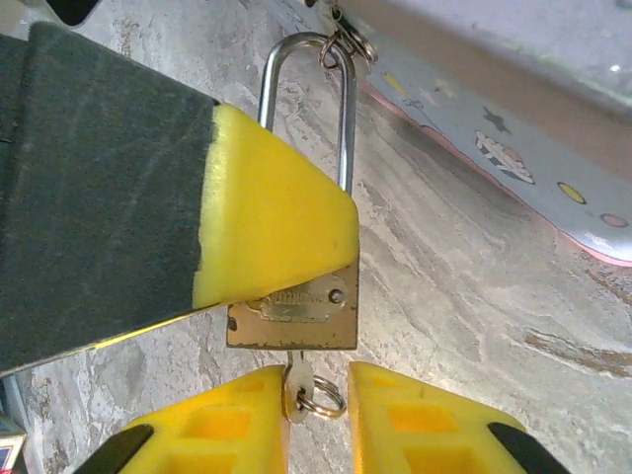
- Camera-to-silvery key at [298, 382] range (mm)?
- About 89 millimetres.
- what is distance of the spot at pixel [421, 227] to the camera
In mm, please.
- The depth is 123 millimetres.
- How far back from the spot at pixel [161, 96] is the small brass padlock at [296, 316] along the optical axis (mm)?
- Around 20 millimetres, I think.
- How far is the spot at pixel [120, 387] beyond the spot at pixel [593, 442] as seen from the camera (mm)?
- Around 91 millimetres, I think.
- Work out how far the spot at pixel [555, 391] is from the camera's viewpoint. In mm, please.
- The camera is 94 millimetres from the spot at pixel [555, 391].
